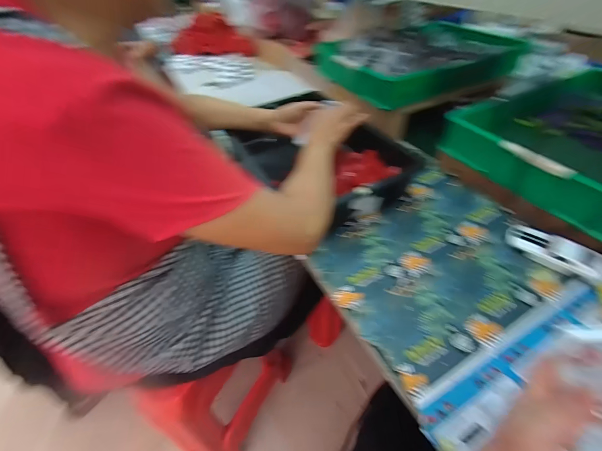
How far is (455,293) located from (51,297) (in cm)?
55.4

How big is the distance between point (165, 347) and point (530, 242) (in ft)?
2.103

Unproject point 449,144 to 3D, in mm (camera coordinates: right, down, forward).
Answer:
(317, -173, 602)

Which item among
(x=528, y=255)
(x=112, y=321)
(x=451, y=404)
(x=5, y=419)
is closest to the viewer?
(x=451, y=404)

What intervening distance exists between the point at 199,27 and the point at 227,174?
136.9 centimetres

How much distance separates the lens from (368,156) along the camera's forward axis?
0.647 m

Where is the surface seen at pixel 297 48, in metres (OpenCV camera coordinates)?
(-0.013, -0.780, 1.237)

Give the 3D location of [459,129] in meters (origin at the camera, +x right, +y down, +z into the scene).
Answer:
(0.324, -0.195, 0.571)

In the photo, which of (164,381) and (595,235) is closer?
(595,235)

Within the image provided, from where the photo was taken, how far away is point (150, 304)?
0.415 m

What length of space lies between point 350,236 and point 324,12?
3.258 ft

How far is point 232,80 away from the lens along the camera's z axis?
3.613ft

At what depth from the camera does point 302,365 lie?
3.289 feet

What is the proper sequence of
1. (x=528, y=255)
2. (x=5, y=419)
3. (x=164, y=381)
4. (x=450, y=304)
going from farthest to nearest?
(x=5, y=419), (x=164, y=381), (x=528, y=255), (x=450, y=304)

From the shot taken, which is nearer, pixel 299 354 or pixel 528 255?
pixel 528 255

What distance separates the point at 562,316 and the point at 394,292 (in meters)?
0.242

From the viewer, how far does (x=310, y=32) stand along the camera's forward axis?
3.788 ft

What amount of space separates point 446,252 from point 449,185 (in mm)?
192

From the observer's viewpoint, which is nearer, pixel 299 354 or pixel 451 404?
pixel 451 404

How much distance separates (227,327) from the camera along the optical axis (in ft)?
1.690

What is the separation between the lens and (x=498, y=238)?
20.41 inches

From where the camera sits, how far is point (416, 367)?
0.379 metres

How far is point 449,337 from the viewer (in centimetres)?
40.3
